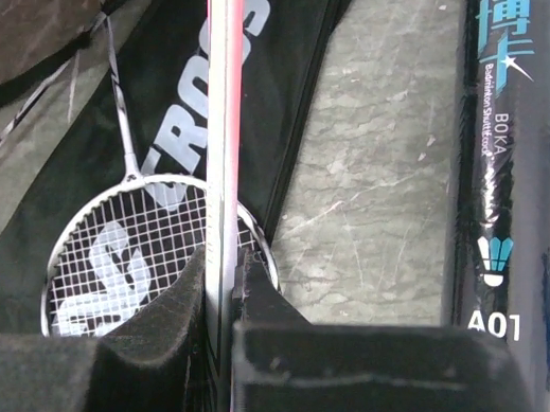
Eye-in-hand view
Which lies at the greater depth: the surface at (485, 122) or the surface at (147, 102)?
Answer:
the surface at (147, 102)
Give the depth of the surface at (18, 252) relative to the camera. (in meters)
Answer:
0.392 meters
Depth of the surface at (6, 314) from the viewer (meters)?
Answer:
0.378 meters
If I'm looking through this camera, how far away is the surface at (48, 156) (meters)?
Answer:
0.420 meters
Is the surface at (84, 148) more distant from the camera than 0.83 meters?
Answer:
no
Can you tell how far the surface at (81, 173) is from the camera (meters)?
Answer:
0.405 meters
